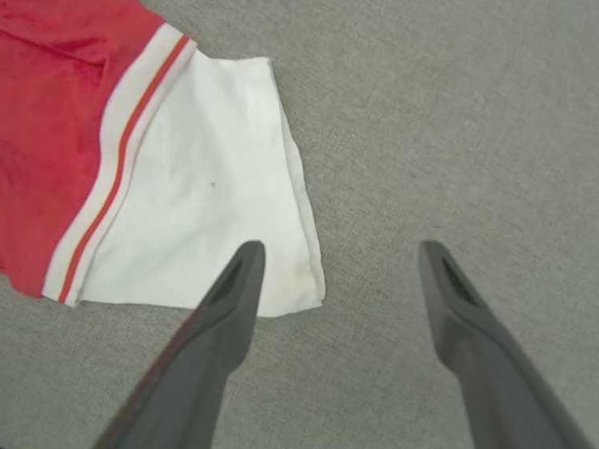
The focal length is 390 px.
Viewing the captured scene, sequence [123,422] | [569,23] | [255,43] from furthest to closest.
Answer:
[569,23]
[255,43]
[123,422]

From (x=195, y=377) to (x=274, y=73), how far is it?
0.192 metres

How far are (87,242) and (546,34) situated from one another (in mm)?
317

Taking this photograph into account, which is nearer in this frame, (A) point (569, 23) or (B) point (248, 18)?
(B) point (248, 18)

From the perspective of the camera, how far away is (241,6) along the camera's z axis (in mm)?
231

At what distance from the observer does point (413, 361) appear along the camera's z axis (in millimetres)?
210

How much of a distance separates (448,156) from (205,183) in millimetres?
141

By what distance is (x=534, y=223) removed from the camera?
0.228 m

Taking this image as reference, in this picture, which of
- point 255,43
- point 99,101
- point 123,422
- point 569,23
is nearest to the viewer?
point 123,422

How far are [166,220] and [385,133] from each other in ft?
0.427

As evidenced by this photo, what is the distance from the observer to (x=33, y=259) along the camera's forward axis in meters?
0.197

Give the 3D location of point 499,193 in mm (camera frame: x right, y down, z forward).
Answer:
(123, -20, 229)

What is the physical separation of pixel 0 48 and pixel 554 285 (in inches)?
13.28

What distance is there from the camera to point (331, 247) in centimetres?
21.5

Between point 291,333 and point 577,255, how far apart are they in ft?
0.608

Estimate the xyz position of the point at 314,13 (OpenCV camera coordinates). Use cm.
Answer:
(0.9, -12.7, 23.5)

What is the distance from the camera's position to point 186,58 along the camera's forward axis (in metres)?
0.207

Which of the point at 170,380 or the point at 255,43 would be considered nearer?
the point at 170,380

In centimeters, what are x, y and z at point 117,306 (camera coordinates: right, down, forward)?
(-9.3, 4.2, 20.8)

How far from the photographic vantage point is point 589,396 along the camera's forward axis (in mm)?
213

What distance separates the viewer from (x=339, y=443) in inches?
8.04

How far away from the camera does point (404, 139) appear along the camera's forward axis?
8.92 inches

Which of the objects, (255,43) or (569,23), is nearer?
(255,43)
